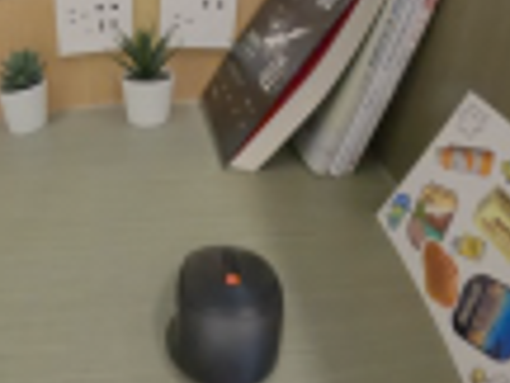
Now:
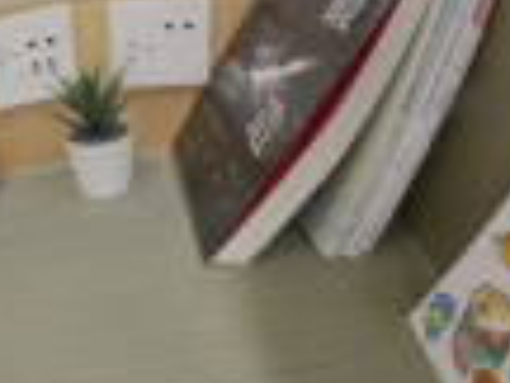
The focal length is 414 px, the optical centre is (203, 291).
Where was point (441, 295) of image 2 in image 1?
[400, 195]
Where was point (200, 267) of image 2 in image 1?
[220, 171]
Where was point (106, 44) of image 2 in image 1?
[157, 13]
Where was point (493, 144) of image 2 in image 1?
[440, 91]
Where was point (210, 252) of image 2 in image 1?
[227, 159]
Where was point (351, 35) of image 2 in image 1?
[333, 12]
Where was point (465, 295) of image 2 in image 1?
[416, 192]
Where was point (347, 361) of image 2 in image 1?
[326, 234]
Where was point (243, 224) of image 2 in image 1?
[252, 139]
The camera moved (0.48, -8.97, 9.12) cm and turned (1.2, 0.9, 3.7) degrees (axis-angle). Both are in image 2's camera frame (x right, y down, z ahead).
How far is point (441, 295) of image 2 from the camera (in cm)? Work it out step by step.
Same point in image 1: (400, 195)
Lens distortion: too large to triangulate
Depth ≈ 23.7 cm
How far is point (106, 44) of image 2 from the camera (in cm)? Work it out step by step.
Same point in image 1: (157, 13)
Lens distortion: too large to triangulate
Depth ≈ 30.9 cm
